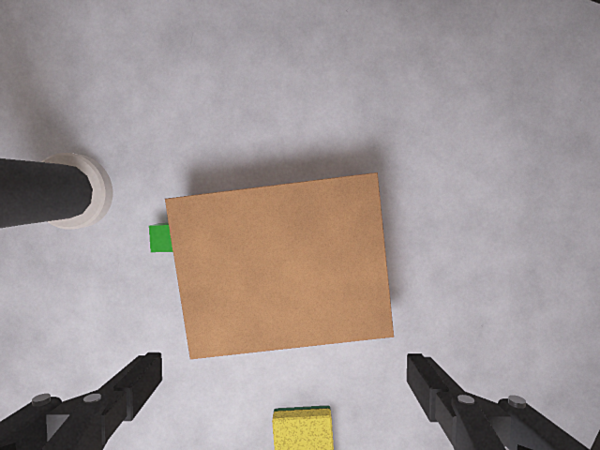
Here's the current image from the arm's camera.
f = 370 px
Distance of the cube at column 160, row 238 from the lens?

42.2 centimetres.

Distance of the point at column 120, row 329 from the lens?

46.6 centimetres.

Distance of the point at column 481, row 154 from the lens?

43.7 centimetres.

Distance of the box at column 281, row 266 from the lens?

38.1 centimetres.

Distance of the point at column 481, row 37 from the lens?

42.4 centimetres.

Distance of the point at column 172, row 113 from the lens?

43.9 centimetres.

